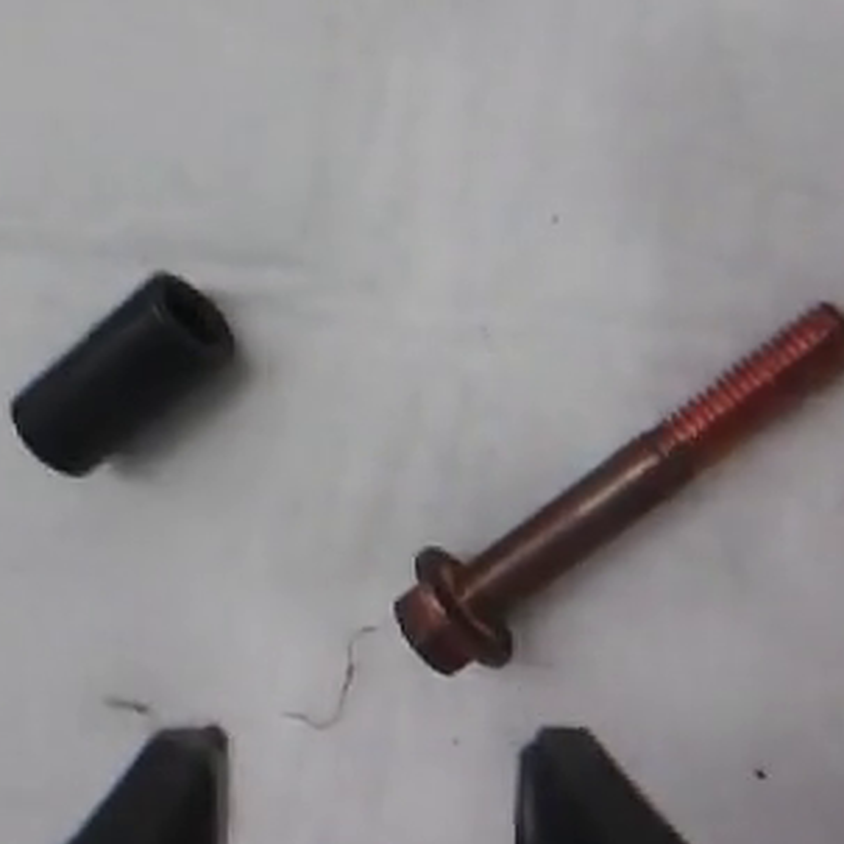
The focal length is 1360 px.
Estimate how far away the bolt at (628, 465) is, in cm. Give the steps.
Actual size ≈ 6.9 cm
Endpoints: (417, 648), (802, 315)
Apparent size = √((802 - 417)² + (648 - 315)²) = 509 px
Distance from the camera = focal length · actual size / apparent size = 1360 · 6.9 / 509 = 18.4 cm
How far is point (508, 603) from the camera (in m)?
0.192
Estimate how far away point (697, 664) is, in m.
0.184
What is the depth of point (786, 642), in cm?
17.9
